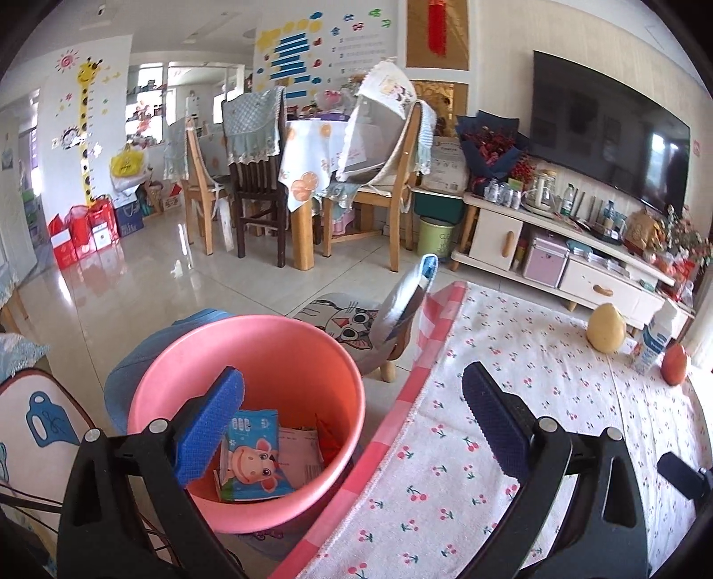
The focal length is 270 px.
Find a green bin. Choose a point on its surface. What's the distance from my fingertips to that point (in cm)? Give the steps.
Where the fingertips would meet: at (351, 362), depth: about 13.1 cm
Green bin: at (434, 236), depth: about 150.8 cm
Ahead = object depth - fingertip depth = 150.8 - 13.1 = 137.7 cm
Right of the fingertips: about 47.4 cm
Down from the fingertips: about -35.1 cm
Total distance = sqrt(ahead^2 + right^2 + down^2) = sqrt(137.7^2 + 47.4^2 + (-35.1)^2) = 149.8 cm
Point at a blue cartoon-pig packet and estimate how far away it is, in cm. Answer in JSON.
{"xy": [254, 459], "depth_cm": 22.8}
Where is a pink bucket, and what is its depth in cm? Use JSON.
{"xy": [267, 339], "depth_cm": 29.4}
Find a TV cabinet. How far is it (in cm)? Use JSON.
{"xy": [587, 280], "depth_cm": 104.7}
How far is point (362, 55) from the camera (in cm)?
140.5
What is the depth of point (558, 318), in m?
0.39
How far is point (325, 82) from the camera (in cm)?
164.2
